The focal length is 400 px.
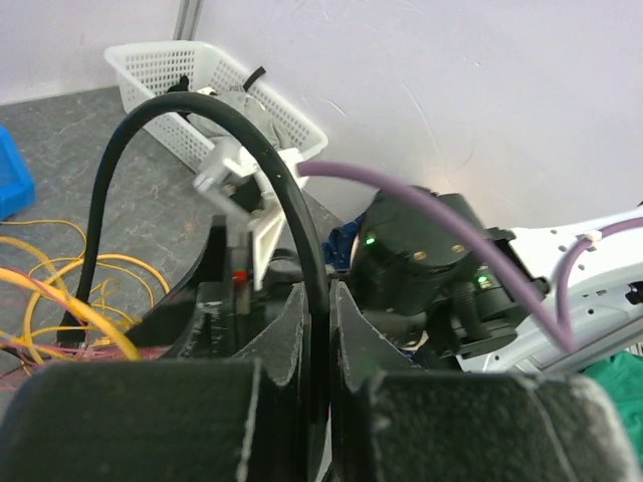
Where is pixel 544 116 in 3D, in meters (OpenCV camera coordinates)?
(0.334, -0.193, 0.601)

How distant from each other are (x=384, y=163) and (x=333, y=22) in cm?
26.4

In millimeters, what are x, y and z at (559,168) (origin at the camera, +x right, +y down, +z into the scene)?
(370, -119, 624)

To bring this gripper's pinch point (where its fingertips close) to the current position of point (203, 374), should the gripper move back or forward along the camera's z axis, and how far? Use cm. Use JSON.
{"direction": "back", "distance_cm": 11.5}

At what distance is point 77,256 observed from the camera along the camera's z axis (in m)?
0.497

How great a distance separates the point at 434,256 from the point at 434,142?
555mm

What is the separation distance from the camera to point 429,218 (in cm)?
20.2

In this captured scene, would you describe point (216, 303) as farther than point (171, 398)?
Yes

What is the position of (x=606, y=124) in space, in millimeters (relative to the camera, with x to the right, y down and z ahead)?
(407, -173, 568)

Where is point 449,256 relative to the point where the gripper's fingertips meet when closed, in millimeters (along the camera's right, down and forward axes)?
(62, -12, 44)

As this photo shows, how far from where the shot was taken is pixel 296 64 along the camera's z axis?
751 millimetres

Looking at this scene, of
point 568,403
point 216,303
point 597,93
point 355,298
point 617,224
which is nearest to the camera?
point 568,403

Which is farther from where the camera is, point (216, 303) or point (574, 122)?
point (574, 122)

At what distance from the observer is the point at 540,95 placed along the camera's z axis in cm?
59.0

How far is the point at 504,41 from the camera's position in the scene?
57.9 centimetres

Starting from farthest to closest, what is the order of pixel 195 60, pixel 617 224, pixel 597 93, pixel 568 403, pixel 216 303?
pixel 195 60
pixel 597 93
pixel 617 224
pixel 216 303
pixel 568 403

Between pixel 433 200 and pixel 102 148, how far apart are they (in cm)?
61.6

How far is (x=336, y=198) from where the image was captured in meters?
0.830

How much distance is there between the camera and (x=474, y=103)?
0.638 m

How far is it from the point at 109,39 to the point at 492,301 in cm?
77.6

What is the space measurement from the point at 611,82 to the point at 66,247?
767 millimetres

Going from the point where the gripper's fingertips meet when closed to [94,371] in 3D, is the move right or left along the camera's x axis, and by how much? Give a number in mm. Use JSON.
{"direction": "left", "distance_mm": 19}

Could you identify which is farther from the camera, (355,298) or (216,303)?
(355,298)

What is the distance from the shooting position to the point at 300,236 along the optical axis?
10.4cm

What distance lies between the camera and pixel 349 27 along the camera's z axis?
2.215ft

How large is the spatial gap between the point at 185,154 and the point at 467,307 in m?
0.565

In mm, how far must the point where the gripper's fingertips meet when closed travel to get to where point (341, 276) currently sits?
115
